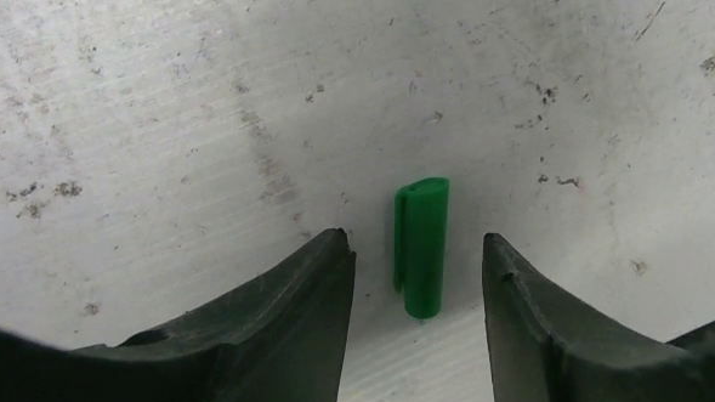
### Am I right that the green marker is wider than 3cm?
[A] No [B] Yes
[A]

